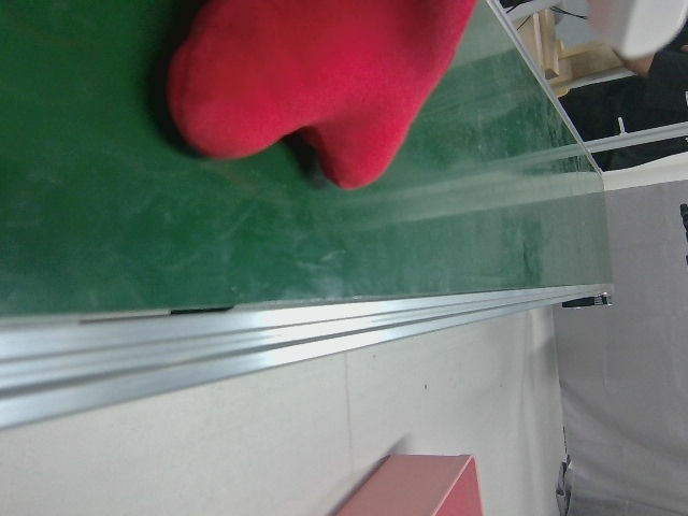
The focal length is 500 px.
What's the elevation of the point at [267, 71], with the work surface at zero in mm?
23

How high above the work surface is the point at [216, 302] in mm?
0

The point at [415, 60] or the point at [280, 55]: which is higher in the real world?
point at [415, 60]

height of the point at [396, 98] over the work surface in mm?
42

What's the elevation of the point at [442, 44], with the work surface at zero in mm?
57

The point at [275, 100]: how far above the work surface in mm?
22

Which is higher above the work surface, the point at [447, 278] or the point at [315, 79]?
point at [315, 79]

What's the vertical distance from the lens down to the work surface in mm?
104

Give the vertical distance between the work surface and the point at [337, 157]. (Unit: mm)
18

